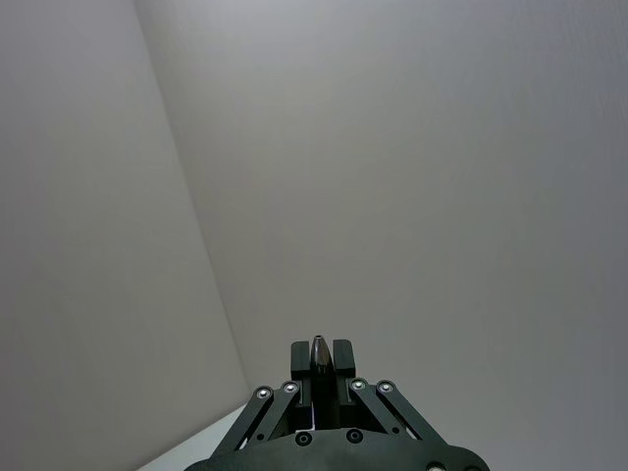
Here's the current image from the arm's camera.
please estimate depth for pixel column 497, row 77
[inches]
about 12.7 in
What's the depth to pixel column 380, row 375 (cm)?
about 52.9 cm
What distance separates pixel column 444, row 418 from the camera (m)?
about 0.462 m
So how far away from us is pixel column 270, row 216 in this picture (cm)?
about 64.1 cm
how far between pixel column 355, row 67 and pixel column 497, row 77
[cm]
about 16.3 cm
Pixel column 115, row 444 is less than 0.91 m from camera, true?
yes
